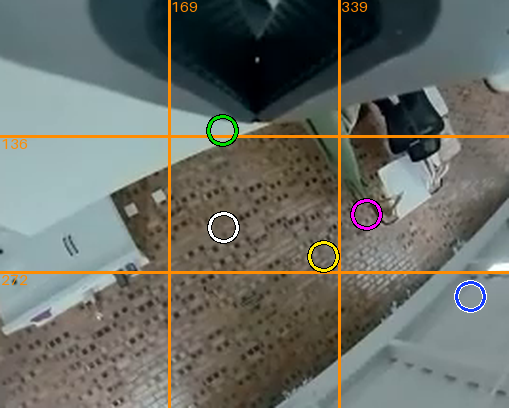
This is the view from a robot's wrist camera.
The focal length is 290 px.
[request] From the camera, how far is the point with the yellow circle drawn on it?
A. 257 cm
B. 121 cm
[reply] A. 257 cm
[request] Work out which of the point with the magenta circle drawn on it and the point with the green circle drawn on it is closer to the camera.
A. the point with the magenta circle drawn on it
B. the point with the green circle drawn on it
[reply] B. the point with the green circle drawn on it
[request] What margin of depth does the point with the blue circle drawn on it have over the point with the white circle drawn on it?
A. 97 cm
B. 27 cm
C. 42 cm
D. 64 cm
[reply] C. 42 cm
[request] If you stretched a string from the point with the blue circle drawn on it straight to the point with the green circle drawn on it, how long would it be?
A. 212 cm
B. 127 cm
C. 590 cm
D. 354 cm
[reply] D. 354 cm
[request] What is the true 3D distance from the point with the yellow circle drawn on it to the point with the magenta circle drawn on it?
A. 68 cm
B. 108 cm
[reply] A. 68 cm
